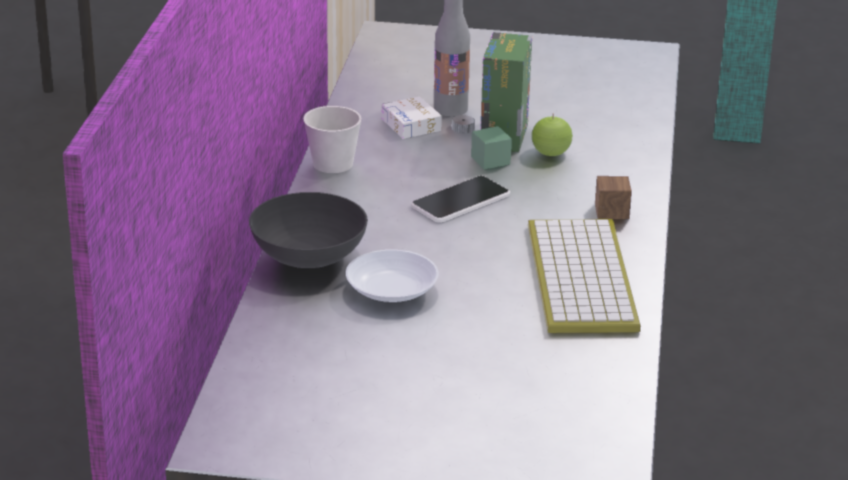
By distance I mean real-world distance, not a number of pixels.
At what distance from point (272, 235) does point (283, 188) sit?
493 millimetres

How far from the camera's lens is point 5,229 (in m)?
4.178

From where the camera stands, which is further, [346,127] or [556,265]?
[346,127]

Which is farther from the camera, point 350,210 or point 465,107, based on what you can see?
point 465,107

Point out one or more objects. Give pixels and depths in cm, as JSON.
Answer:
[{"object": "cup", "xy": [332, 137], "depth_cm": 292.2}, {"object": "keyboard", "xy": [582, 277], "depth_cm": 266.7}]

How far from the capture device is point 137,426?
2.411 meters

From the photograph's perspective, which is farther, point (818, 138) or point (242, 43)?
point (818, 138)

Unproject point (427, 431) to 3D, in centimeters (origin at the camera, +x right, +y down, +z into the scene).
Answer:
(0.4, 24.4, 236.1)

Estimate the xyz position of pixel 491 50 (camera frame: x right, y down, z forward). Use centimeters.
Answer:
(10.9, -30.6, 299.4)

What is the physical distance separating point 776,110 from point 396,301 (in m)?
2.406

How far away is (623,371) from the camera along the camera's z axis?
2488 millimetres

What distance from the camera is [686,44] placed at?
513.5 cm

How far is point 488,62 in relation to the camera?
297.2 cm

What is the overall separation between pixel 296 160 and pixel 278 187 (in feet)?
0.501

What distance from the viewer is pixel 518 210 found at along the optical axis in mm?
2871

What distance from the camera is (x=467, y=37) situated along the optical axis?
3097mm

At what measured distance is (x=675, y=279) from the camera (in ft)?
13.241

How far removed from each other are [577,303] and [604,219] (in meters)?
0.251
